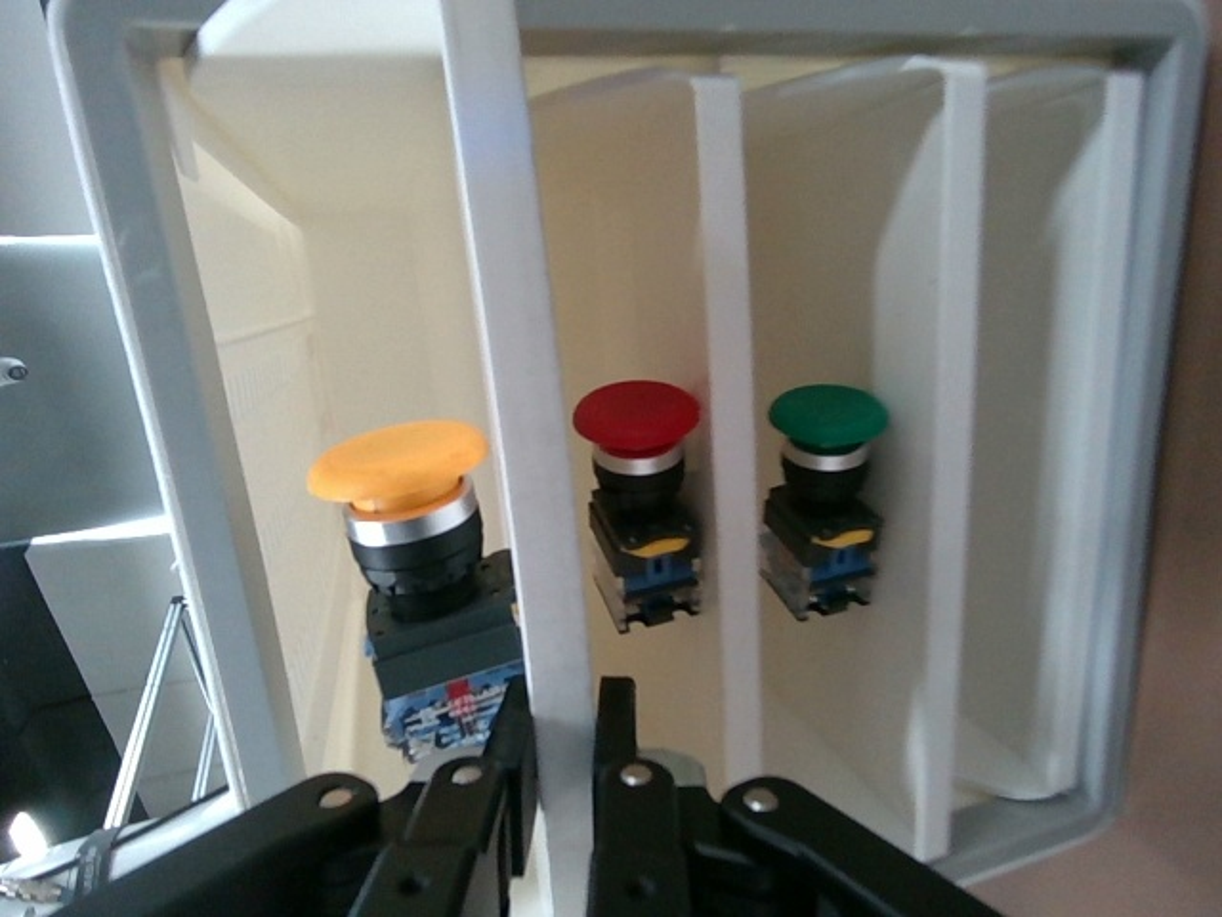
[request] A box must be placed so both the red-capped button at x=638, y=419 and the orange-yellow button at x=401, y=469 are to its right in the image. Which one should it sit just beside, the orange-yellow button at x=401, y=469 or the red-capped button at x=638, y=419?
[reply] the orange-yellow button
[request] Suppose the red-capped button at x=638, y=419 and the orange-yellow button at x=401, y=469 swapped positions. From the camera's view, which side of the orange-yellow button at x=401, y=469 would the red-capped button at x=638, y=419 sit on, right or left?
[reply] left
